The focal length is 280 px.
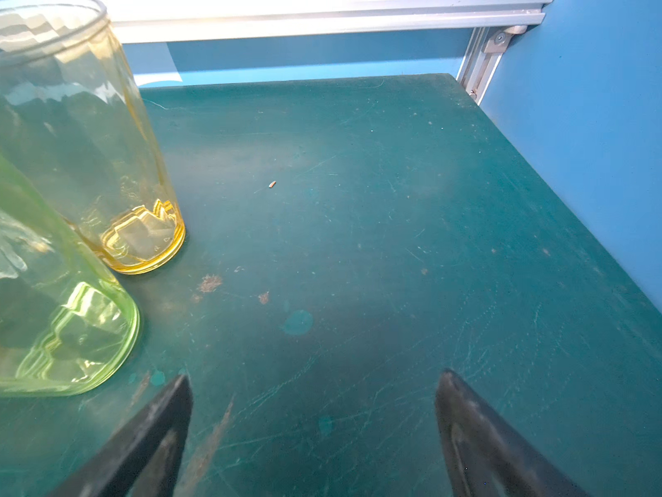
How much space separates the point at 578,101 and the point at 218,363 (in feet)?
1.25

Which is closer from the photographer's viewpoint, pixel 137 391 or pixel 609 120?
pixel 137 391

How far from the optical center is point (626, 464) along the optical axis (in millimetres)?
156

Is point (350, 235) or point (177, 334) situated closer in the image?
point (177, 334)

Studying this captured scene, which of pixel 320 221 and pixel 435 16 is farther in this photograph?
pixel 435 16

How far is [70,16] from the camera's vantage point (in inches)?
4.39

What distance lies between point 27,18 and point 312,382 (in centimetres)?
21.9

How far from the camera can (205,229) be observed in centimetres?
21.7

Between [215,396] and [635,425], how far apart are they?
0.22 meters

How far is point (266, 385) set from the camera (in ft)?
0.52

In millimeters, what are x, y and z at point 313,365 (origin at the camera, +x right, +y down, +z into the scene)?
(-11, 63, 168)

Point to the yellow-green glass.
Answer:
(16, 280)

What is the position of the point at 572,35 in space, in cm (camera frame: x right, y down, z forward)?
(23.6, -19.6, 28.2)

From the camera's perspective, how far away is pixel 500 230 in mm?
235

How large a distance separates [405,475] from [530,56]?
0.40 m

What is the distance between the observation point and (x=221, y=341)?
17.0 centimetres

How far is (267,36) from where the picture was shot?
293mm

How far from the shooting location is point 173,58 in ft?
1.06

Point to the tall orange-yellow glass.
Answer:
(80, 150)
